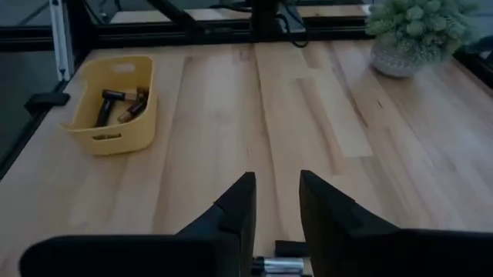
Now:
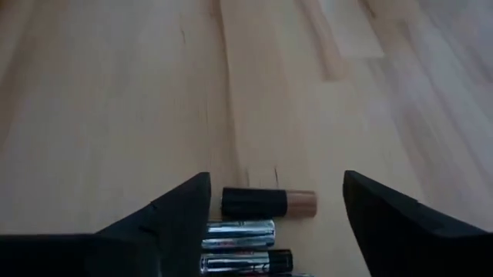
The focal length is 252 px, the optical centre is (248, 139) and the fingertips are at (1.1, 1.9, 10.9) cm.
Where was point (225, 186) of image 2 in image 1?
[276, 239]
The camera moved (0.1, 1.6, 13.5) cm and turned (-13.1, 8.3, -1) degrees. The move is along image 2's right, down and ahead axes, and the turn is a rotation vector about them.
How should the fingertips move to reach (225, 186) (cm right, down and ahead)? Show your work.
Match in image 1: (276, 239)
Lens distortion: small
Without the rotation = (276, 239) rotated by (13.1, -8.3, 1) degrees = (237, 177)
Parallax in x = 237 - 225 = 12 px
Pixels from centre = 237 - 248 = -11 px
Depth = (focal length * move right - pixels from centre * move ahead) / parallax = (252 * 0.1 - (-11) * 13.5) / 12 = (25.2 - (-148.5)) / 12 = 173.7 / 12 = 14.5 cm
Right of the camera = (x - centre x) * depth / focal length = (225 - 248) * 14.5 / 252 = -1.3 cm
Down from the camera = (y - centre y) * depth / focal length = (186 - 139) * 14.5 / 252 = 2.7 cm
Offset = (right, down, depth) - fingertips = (-1.3, 2.7, 14.5) - (1.1, 1.9, 10.9) = (-2.4, 0.8, 3.6) cm
Between the fingers? no
